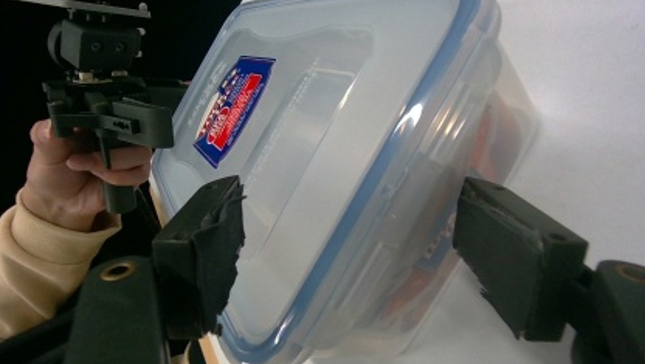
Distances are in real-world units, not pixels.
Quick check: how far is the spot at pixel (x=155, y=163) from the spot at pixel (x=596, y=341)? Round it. 0.22 m.
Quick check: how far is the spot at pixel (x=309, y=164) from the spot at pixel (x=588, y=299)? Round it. 0.07 m.
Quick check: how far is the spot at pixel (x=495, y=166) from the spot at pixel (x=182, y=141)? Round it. 0.16 m.
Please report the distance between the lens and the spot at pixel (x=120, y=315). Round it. 0.05 m.
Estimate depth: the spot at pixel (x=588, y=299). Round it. 0.06 m.
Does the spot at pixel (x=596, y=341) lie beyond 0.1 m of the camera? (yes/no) No.
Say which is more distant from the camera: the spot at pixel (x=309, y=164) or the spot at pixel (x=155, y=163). The spot at pixel (x=155, y=163).
